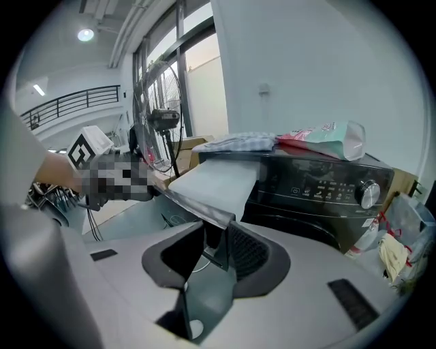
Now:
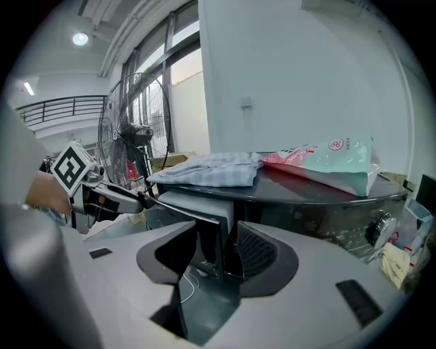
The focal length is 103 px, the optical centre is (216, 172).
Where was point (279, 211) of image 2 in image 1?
[288, 163]
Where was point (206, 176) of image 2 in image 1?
[241, 144]
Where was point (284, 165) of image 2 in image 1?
[293, 140]
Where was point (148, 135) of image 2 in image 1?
[174, 118]
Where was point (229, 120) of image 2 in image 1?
[248, 105]
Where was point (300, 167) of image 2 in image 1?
[303, 140]
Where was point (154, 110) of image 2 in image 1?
[171, 96]
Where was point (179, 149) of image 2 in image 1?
[196, 134]
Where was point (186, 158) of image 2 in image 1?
[205, 140]
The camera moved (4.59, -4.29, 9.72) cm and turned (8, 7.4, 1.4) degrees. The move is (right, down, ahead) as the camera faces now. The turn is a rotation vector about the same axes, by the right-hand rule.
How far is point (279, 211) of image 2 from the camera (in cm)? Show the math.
Match in image 1: (288, 163)
Lens distortion: too large to triangulate
Estimated depth ≈ 11.3 cm
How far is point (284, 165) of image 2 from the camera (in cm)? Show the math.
Match in image 1: (293, 140)
Lens distortion: too large to triangulate
Estimated depth ≈ 18.2 cm
